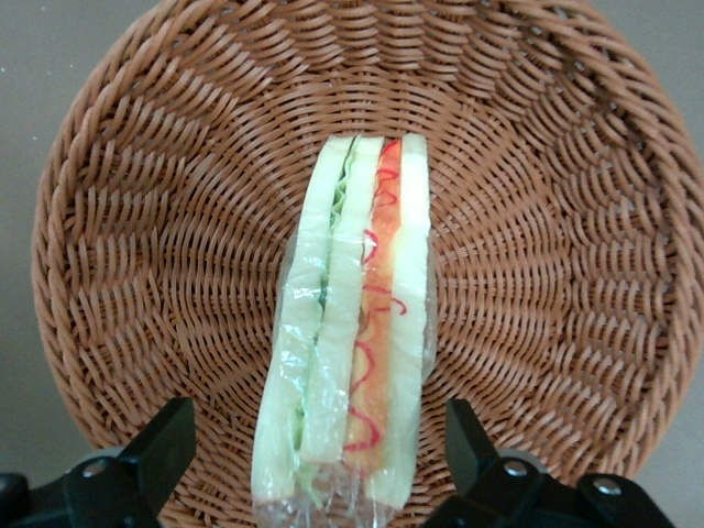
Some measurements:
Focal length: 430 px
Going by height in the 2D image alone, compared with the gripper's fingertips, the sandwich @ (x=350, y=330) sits higher.
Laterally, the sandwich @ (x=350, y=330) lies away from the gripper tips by 11 mm right.
